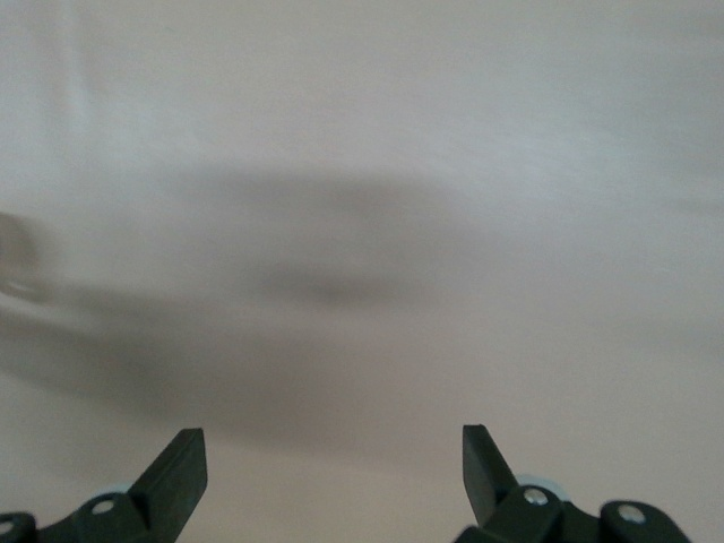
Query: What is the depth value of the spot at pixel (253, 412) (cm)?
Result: Somewhere near 49.7 cm.
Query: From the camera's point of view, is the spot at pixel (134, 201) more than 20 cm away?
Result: Yes.
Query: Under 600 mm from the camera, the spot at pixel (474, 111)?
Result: Yes.
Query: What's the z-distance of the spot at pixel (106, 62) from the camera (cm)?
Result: 43.6 cm from the camera.
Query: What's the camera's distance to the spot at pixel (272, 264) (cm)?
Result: 45.3 cm or so.
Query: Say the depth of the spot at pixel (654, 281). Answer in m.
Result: Looks like 0.392 m.
